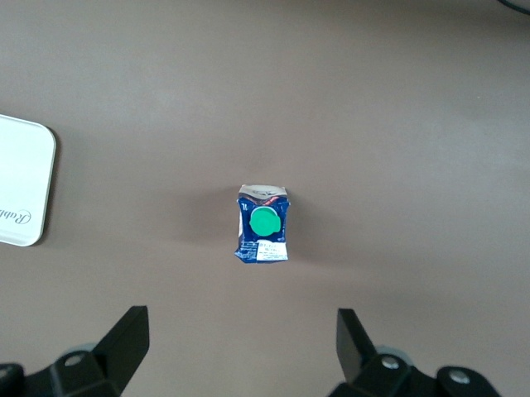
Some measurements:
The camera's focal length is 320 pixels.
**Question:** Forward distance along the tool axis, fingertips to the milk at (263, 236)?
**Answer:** About 0.205 meters.

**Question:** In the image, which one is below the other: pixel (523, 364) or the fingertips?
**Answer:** Pixel (523, 364).

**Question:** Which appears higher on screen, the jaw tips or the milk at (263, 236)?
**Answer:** The milk at (263, 236).

